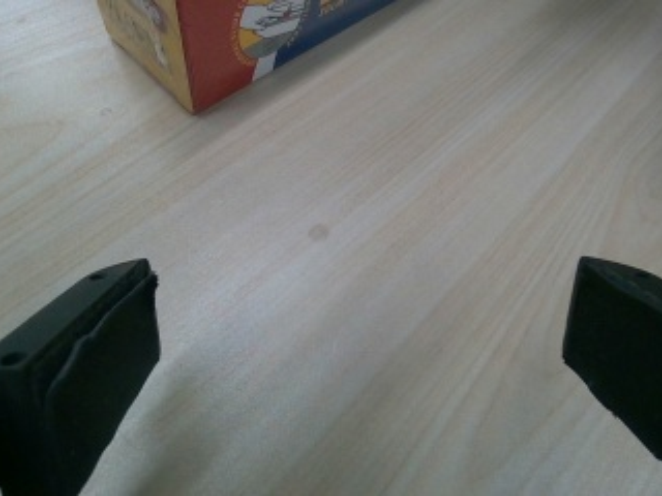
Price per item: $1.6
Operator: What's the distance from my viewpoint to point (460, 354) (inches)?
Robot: Around 5.3 inches.
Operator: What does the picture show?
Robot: A gripper's two dark jaws are open above a pale wood-grain surface, with part of a colorful box at the top.
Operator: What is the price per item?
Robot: $1.6 per item
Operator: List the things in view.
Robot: Two dark gripper jaws, a colorful box and a pale wood-grain surface.
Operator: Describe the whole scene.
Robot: A pale wood-grain surface fills most of the view, with a small faint spot near the middle. Part of a red, blue and yellow box sits at the top, cut off by the edge of the photo. Two dark gripper jaws reach in from the lower left and right, with nothing between them but the surface.
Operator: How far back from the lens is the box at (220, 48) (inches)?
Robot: 5.7 inches.
